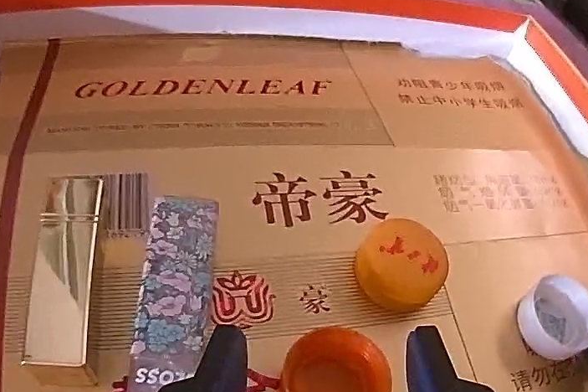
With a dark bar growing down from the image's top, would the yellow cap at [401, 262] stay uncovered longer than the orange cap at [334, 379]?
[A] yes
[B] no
B
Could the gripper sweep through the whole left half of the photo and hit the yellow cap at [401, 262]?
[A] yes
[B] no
B
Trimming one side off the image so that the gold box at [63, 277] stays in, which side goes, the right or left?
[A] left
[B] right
B
